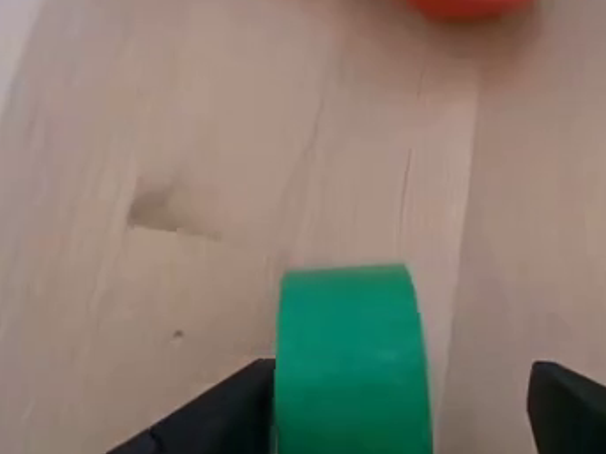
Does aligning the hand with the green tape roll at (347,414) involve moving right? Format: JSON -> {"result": false}
